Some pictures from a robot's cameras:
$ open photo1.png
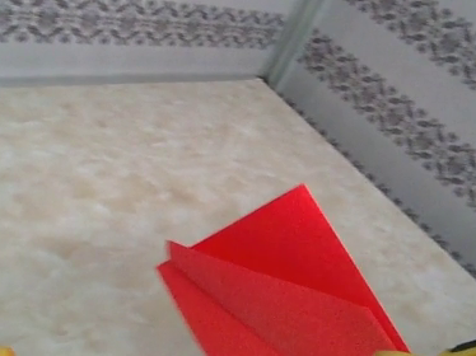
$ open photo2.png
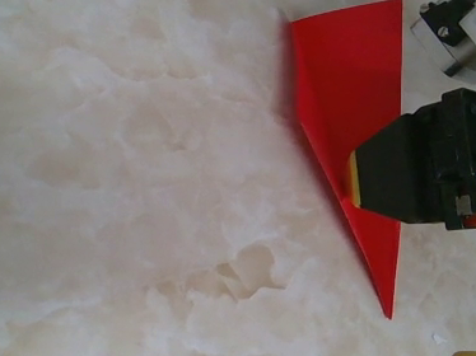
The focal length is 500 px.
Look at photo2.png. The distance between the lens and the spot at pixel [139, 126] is 258 millimetres.
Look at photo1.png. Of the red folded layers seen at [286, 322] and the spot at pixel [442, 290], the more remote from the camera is the spot at pixel [442, 290].
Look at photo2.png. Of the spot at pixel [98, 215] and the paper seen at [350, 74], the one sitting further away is the paper seen at [350, 74].
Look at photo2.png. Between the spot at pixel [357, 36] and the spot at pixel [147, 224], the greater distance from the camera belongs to the spot at pixel [357, 36].
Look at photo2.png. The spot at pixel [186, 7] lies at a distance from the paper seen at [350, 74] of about 116 millimetres.
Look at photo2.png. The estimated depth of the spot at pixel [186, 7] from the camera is 307 millimetres.
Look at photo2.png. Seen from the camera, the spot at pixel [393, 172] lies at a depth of 285 millimetres.
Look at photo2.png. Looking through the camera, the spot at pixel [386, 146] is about 289 millimetres away.
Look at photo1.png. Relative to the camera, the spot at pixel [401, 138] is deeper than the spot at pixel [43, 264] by 411 millimetres.
